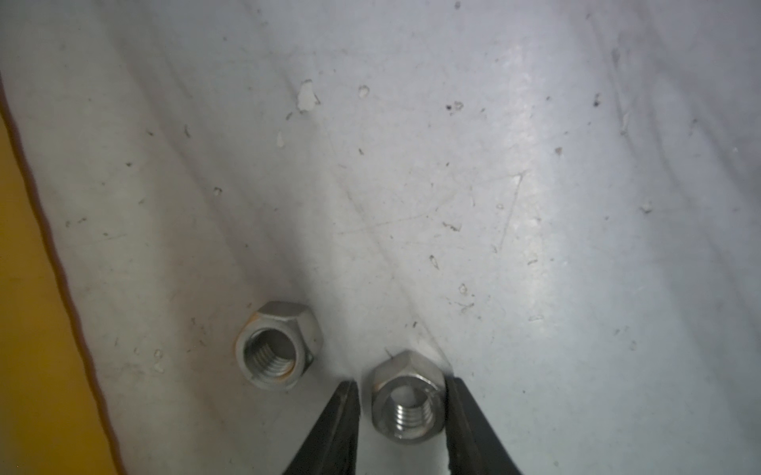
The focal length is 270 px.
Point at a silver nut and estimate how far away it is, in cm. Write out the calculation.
Position in the image: (407, 410)
Opposite edges: (370, 403), (446, 392)
Size in the image = √((446 - 370)² + (403 - 392)²) = 77 px
Actual size ≈ 2.4 cm
Distance = focal length × actual size / size in the image = 270 × 2.4 / 77 = 8.4 cm
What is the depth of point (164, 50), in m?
0.08
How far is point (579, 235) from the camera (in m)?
0.09
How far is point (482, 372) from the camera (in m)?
0.09
